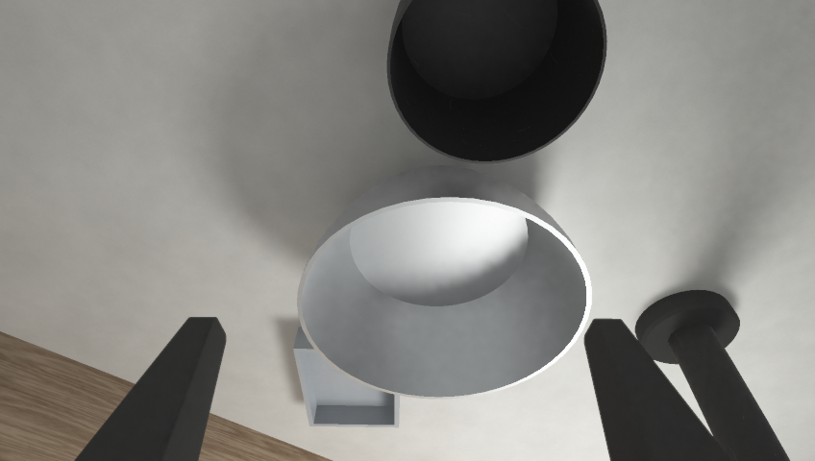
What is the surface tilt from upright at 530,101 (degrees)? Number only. 5
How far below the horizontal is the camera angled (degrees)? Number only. 52
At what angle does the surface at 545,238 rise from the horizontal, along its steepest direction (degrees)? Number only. 67
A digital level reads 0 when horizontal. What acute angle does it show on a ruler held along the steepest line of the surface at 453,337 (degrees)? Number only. 68
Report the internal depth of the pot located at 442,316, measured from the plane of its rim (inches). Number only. 3.2
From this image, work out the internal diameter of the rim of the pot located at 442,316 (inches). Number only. 8.1
